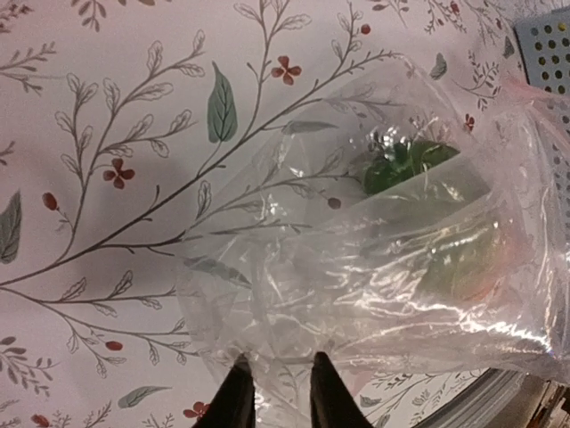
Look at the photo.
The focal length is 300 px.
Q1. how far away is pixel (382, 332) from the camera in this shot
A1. ~6.4 inches

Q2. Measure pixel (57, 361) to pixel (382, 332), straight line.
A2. ~7.0 inches

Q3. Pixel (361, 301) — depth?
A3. ~6.2 inches

